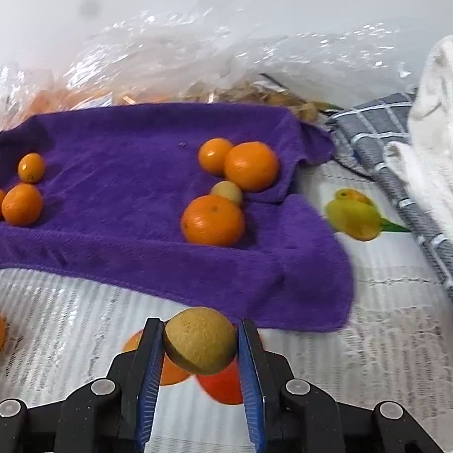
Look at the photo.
Any idea how wide the dull yellow-brown fruit seen at (200, 339) is in meters?

0.025 m

I'd like the distance from the camera to the purple towel. (Unit: meters)

0.277 m

Q: distance between the dull yellow-brown fruit seen at (200, 339) and the purple towel seen at (119, 183) in meters?

0.211 m

